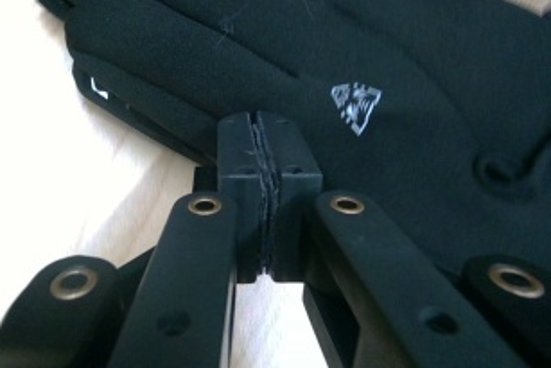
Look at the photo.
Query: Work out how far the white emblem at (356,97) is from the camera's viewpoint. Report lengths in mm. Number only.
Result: 112
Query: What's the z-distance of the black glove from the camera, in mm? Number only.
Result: 112
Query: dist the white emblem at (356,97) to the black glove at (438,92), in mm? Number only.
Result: 24
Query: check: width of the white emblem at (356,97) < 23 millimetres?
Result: Yes
